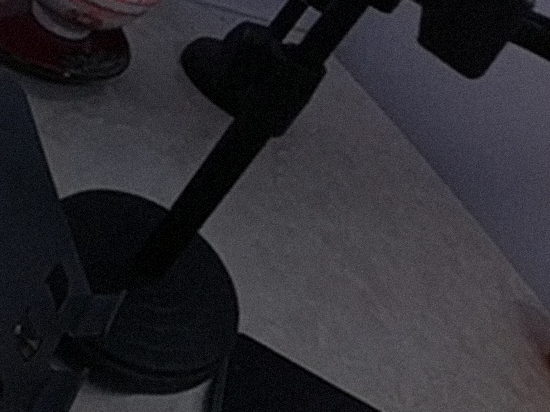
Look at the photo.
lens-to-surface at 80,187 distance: 42.3 cm
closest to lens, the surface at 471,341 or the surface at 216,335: the surface at 216,335
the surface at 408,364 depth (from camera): 50.3 cm
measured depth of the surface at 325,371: 44.0 cm
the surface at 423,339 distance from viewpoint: 54.0 cm
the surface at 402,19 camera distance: 95.6 cm
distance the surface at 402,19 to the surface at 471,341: 51.3 cm
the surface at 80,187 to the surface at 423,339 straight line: 27.7 cm
